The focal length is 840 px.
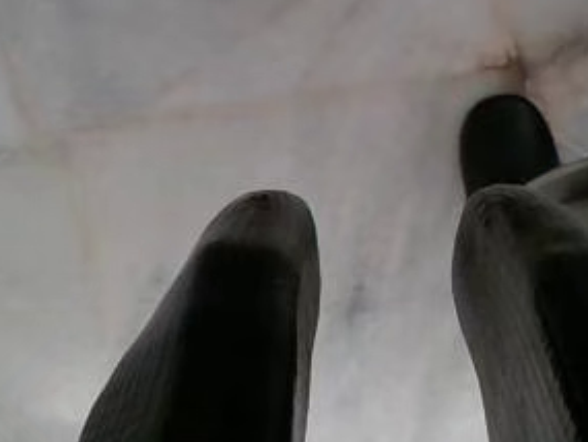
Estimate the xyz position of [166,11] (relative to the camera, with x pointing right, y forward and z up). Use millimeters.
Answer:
(-100, 659, 165)

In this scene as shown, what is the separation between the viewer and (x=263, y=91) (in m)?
0.66

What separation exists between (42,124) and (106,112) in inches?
2.20

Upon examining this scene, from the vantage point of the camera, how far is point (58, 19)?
67.6cm

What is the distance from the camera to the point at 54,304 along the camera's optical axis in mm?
710

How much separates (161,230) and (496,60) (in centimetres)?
29.3

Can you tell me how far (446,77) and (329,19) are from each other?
0.328ft

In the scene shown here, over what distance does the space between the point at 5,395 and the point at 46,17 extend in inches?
12.48

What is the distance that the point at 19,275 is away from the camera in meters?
0.71

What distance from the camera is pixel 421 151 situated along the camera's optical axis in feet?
2.10

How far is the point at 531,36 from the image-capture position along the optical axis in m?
0.62

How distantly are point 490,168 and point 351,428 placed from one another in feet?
0.77

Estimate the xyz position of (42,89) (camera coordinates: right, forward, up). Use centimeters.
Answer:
(-20.3, 68.6, 10.7)

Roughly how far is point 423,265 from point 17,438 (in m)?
0.37

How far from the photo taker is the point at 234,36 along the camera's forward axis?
0.65m

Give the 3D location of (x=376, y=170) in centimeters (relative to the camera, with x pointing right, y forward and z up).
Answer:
(6.4, 64.8, 3.9)

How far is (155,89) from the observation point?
0.67 metres

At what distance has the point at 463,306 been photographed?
0.10 meters
